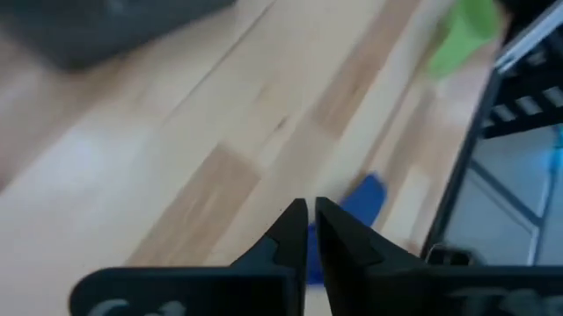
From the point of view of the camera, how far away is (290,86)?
0.276 meters

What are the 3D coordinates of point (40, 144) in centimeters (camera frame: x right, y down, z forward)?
(-16.6, -1.1, 19.2)

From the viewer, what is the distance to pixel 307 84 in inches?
11.17

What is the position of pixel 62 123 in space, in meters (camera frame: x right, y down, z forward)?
(-0.157, -0.027, 0.199)

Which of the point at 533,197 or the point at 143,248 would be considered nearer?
the point at 143,248

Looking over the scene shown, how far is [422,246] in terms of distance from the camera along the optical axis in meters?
0.299

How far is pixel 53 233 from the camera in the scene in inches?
7.28

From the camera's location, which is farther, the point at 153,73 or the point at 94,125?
the point at 153,73

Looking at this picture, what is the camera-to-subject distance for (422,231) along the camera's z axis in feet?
0.996

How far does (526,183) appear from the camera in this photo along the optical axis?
5.850 feet

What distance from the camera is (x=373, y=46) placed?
1.079 feet

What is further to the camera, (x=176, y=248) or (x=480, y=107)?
(x=480, y=107)

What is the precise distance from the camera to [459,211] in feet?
1.105

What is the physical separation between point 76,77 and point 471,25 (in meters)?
0.442

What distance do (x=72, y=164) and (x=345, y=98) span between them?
24.4cm

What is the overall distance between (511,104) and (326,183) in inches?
20.56

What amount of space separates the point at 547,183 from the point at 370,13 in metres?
2.286
